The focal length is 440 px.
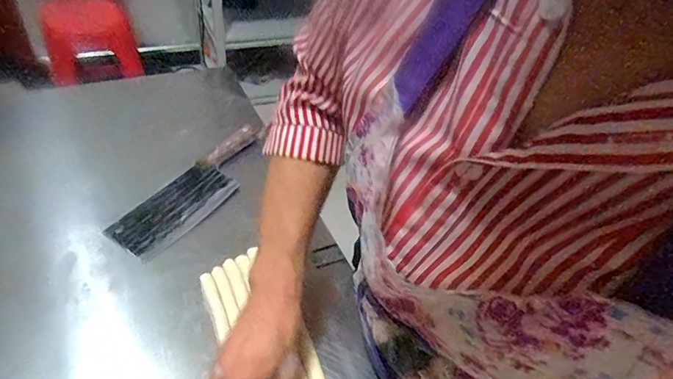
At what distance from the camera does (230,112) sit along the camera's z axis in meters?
0.830

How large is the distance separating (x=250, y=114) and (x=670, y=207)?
0.779m

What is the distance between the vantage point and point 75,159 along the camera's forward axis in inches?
24.52

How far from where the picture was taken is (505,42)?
0.651 feet

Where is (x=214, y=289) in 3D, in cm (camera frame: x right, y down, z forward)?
(-14.1, 11.7, 51.4)

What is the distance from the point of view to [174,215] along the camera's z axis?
606mm

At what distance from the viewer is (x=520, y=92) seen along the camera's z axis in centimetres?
19.6

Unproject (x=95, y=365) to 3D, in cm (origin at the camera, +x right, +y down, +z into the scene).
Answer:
(-25.5, 18.6, 46.7)

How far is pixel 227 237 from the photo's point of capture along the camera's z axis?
59.2 cm

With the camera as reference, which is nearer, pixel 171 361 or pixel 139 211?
pixel 171 361

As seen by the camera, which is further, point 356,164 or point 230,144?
point 230,144

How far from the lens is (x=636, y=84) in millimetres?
162

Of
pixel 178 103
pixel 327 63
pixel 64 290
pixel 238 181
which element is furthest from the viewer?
pixel 178 103

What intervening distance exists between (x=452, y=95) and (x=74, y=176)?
59.6 centimetres

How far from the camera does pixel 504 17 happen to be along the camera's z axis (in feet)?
0.645

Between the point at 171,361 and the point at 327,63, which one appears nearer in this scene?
the point at 327,63

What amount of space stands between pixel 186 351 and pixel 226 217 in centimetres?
19.1

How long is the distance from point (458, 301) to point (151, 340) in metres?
0.392

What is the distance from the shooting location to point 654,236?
0.560ft

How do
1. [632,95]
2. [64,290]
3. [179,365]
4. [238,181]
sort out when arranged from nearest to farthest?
[632,95] → [179,365] → [64,290] → [238,181]

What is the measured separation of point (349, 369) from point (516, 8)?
40.2 centimetres

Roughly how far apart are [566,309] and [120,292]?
487 mm

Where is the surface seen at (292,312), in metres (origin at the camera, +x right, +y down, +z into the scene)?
(-0.039, 0.109, 0.393)
